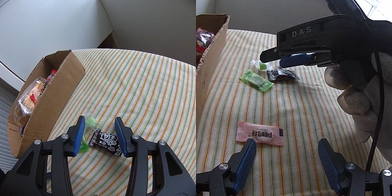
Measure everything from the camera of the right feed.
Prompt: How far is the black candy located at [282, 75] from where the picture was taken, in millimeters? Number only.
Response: 196

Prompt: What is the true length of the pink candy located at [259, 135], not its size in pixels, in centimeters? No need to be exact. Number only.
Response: 5

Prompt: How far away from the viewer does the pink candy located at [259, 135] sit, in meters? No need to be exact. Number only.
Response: 0.13

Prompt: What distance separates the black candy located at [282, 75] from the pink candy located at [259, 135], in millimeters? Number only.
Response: 106

